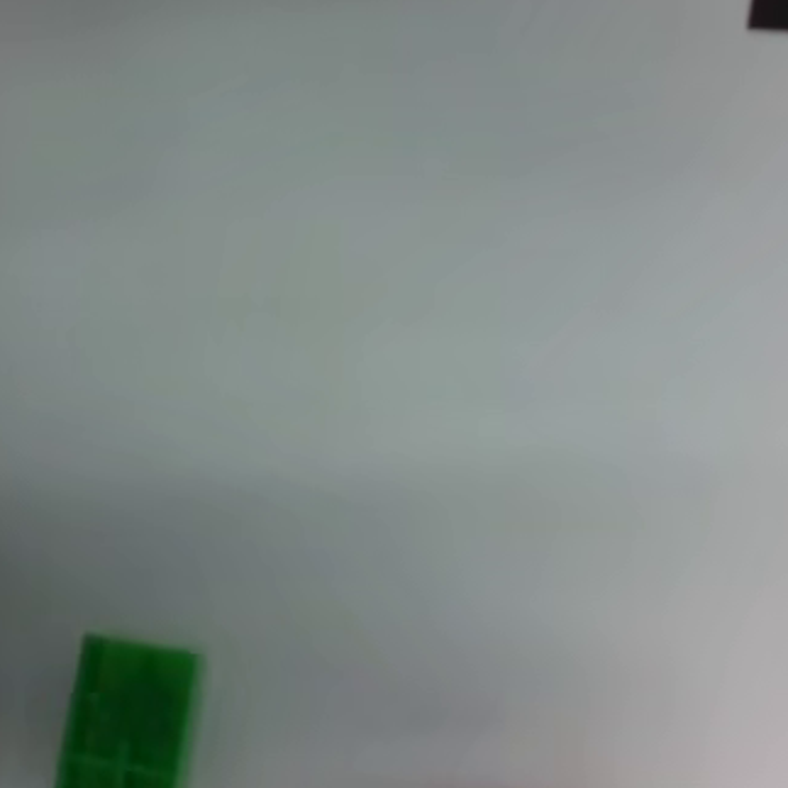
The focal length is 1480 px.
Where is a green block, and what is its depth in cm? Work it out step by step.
Position in the image: (123, 764)
Endpoints: (60, 757), (182, 780)
Size in pixels = √((182 − 60)² + (780 − 757)²) = 124 px
Actual size ≈ 1.6 cm
Distance = focal length × actual size / size in pixels = 1480 × 1.6 / 124 = 19.1 cm
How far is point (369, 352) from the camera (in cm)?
20.9
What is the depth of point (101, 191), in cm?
22.1
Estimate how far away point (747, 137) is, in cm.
20.7
